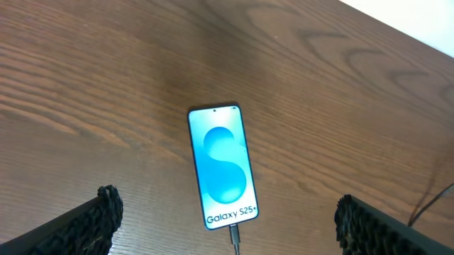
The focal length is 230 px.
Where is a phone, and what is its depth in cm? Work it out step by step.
Location: (215, 120)
Edge pixels: (196, 169), (249, 161)
Span in pixels = √((249 - 196)² + (169 - 161)²) = 54 px
Real span ≈ 7.3 cm
Distance = focal length · real span / span in pixels = 230 · 7.3 / 54 = 31.1 cm
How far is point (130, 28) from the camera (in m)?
0.31
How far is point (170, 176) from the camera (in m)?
0.29
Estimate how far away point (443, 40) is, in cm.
45.7
